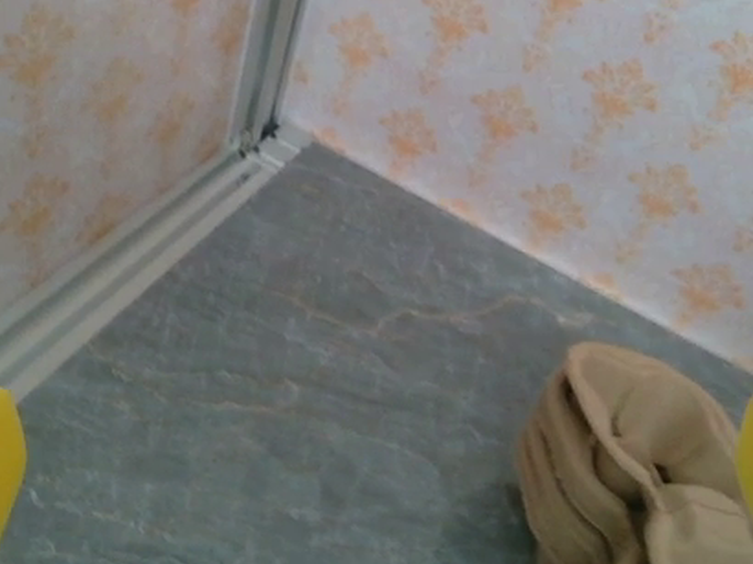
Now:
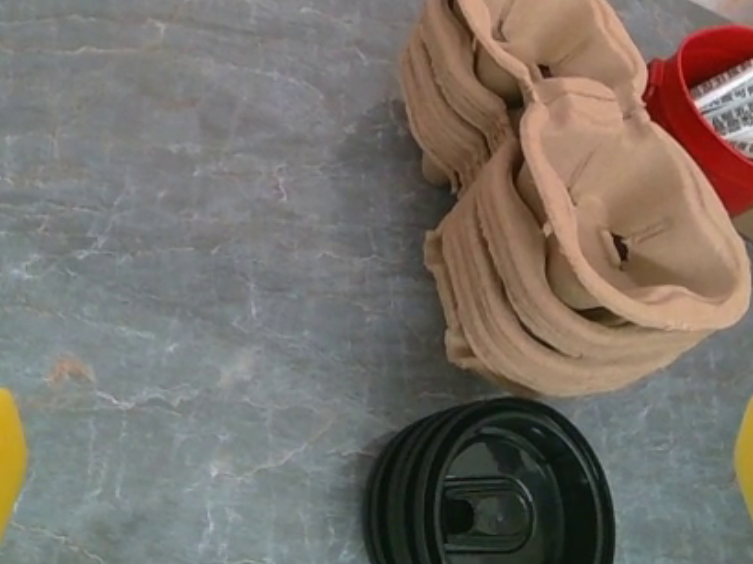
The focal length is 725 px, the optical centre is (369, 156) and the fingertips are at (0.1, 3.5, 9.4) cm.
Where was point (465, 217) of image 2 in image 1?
out of view
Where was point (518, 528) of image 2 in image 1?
out of view
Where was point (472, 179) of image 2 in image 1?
out of view
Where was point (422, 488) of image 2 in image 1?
out of view
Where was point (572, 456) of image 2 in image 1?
out of view
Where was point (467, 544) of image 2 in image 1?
out of view
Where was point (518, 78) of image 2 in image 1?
[639, 481]
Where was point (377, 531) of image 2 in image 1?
out of view
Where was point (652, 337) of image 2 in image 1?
out of view
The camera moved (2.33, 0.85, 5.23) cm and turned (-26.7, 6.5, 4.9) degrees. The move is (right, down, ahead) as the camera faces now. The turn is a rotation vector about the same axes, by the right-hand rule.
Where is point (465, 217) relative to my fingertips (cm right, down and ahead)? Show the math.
In image 1: out of view, so can't triangulate
Estimated depth ~ 33.0 cm
Right of the camera = (x - centre x) * depth / focal length = (465 - 369) * 33.0 / 725 = 4.4 cm
Down from the camera = (y - centre y) * depth / focal length = (217 - 156) * 33.0 / 725 = 2.8 cm
From the fingertips = (right, down, depth) - fingertips = (4.4, 2.8, 33.0) - (0.1, 3.5, 9.4) = (4.3, -0.7, 23.6) cm
Between the fingers? no
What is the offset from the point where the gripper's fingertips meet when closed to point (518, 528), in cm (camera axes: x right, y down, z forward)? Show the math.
In image 1: out of view, so can't triangulate
Estimated depth ~ 30.6 cm
Right of the camera ~ 6.4 cm
Down from the camera ~ 15.9 cm
From the fingertips = (right, down, depth) - fingertips = (6.4, 15.9, 30.6) - (0.1, 3.5, 9.4) = (6.3, 12.4, 21.2) cm
Between the fingers? no
